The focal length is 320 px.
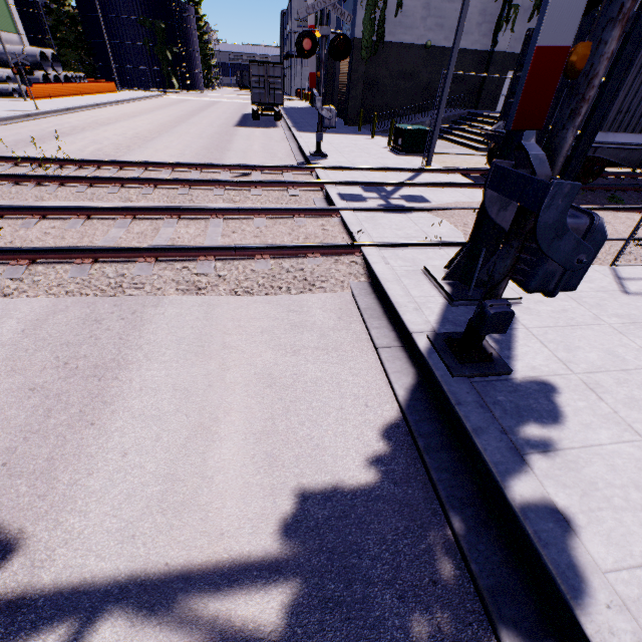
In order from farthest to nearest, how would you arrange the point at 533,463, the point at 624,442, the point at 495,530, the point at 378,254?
the point at 378,254, the point at 624,442, the point at 533,463, the point at 495,530

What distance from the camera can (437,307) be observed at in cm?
447

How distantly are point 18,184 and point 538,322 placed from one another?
12.0 metres

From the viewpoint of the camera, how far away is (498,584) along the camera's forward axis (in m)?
2.13

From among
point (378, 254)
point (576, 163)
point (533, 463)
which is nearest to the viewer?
point (533, 463)

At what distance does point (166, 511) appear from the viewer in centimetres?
244

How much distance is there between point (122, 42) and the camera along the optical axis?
51875 mm

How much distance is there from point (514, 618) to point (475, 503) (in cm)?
68

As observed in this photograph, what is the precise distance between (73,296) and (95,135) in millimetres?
15809

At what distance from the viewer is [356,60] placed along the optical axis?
2159 cm

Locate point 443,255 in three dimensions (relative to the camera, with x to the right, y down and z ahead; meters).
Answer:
(2.26, -1.21, 5.91)

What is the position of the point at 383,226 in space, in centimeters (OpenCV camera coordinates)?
(136, -206, 697)

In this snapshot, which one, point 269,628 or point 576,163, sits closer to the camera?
point 269,628

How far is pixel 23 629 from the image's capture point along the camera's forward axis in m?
1.89

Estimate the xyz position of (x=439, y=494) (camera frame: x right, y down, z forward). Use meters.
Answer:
(0.96, 1.40, 2.60)

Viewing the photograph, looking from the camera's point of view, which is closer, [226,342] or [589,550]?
[589,550]

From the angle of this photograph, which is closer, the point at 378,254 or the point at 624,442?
the point at 624,442

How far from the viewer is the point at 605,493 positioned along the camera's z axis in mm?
2475

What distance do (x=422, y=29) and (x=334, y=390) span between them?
27.9 metres

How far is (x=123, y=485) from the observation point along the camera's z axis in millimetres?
2574

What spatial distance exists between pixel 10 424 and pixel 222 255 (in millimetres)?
3517

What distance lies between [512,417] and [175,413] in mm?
3219

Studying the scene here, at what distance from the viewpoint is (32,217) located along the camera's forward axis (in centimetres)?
648
